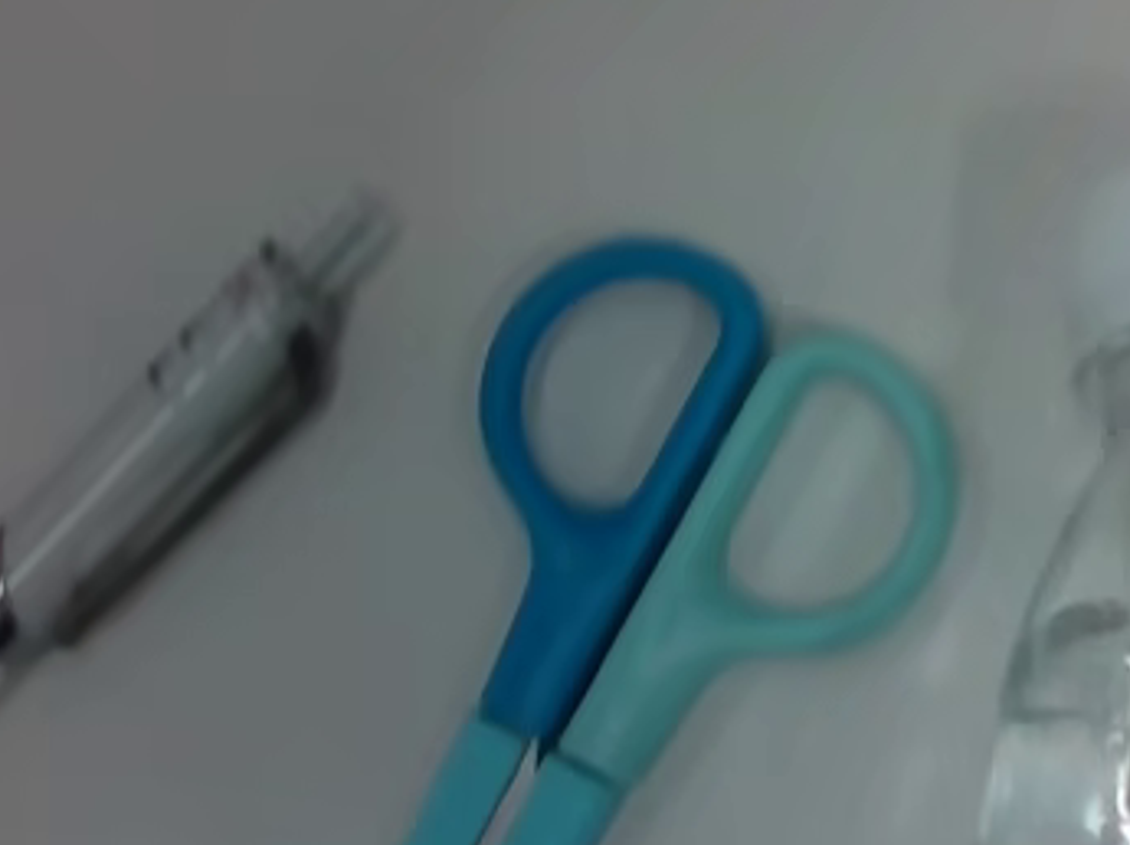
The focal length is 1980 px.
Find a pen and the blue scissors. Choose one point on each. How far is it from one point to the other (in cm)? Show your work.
Pen: pixel (240, 378), depth ~ 22.2 cm
Blue scissors: pixel (633, 617), depth ~ 21.4 cm
Gap across the image ~ 5.2 cm
Depth gap = 22.2 - 21.4 = 0.8 cm
Straight-line distance = sqrt(gap across the image**2 + depth gap**2) = sqrt(5.2**2 + 0.8**2) = 5.3 cm
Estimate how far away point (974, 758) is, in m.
0.21
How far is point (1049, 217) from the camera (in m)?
0.21
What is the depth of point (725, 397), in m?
0.21
